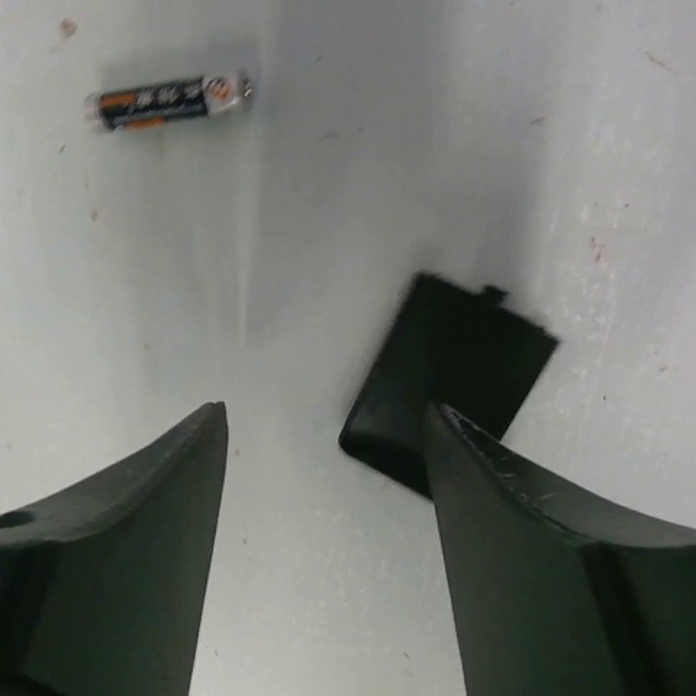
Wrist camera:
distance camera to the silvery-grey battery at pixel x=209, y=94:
0.136 m
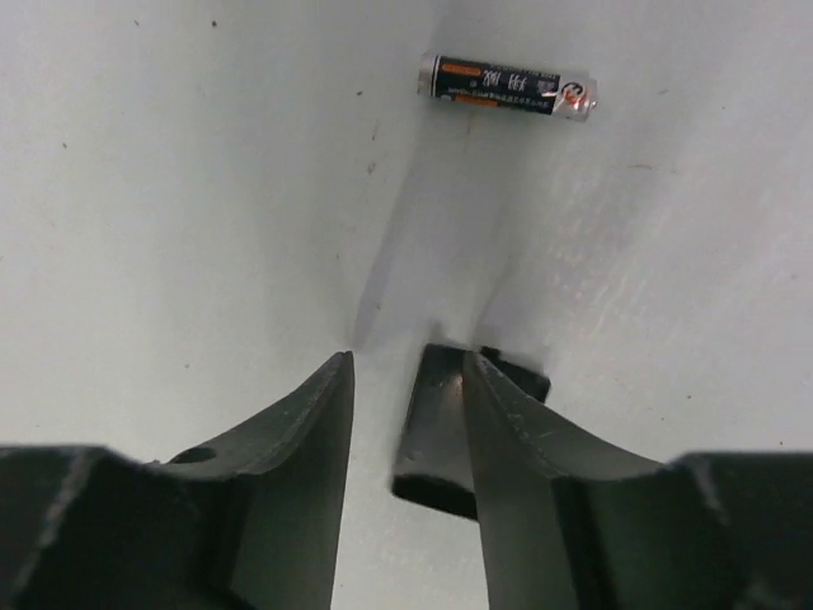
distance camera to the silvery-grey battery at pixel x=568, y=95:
0.115 m
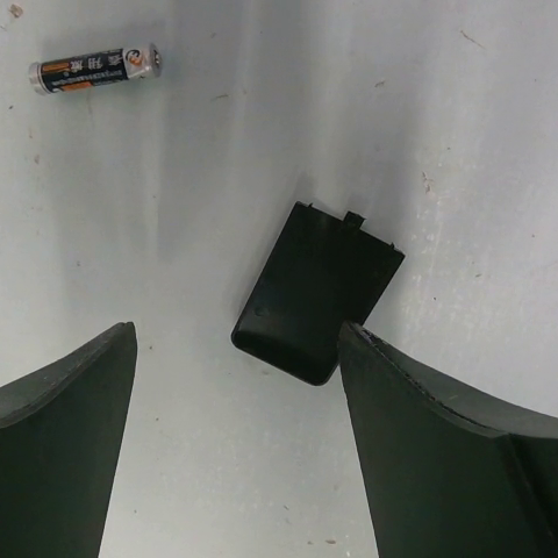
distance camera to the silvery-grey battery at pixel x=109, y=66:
0.141 m
